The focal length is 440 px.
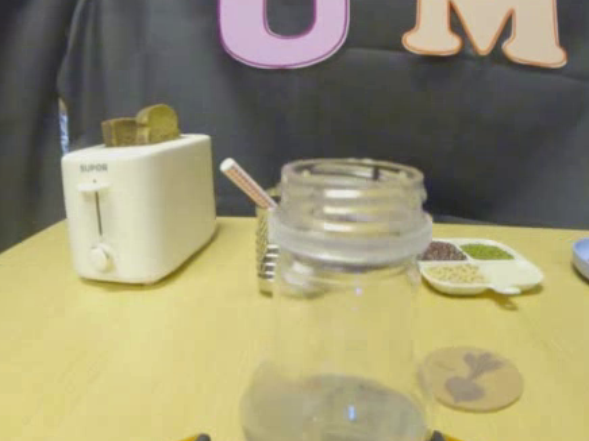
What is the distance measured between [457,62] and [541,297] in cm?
55.9

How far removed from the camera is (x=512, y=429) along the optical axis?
228 millimetres

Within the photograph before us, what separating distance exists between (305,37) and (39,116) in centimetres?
56.3

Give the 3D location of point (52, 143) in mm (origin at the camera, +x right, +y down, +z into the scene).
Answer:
(-516, -201, 831)

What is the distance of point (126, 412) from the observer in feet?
0.844

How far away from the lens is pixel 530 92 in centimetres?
74.8

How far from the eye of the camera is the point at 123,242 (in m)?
0.439

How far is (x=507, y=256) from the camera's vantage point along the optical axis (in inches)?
20.01

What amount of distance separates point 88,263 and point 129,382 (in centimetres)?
21.2

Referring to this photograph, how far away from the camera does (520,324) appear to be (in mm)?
364

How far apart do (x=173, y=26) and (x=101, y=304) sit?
68.5cm

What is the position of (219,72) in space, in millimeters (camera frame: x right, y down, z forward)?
(-152, -339, 826)

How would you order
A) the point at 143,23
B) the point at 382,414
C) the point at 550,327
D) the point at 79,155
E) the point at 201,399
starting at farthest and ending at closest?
the point at 143,23 → the point at 79,155 → the point at 550,327 → the point at 201,399 → the point at 382,414

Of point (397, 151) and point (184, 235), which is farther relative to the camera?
point (397, 151)

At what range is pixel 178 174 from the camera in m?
0.484

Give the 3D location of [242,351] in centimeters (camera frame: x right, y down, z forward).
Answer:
(-4.3, 11.9, 33.9)

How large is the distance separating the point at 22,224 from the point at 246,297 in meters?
0.637

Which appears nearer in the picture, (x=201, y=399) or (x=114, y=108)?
(x=201, y=399)

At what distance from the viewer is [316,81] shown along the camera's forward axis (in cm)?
80.7

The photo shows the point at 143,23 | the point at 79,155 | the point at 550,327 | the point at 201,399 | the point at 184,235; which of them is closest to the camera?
the point at 201,399

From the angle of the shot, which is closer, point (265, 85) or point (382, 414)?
point (382, 414)

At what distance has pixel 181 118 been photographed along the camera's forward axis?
85.7 centimetres

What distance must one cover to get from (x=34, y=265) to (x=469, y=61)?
83.3 cm
